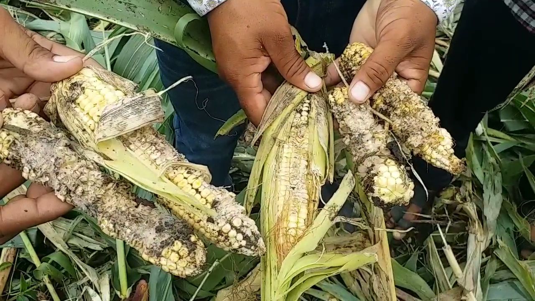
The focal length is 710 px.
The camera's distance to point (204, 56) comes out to 609 mm.
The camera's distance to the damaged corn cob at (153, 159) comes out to 539 mm.
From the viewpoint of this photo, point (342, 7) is 707 mm away.
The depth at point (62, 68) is 561 mm.
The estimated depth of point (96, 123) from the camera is 542 mm.
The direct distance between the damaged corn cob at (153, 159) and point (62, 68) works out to 106 mm.
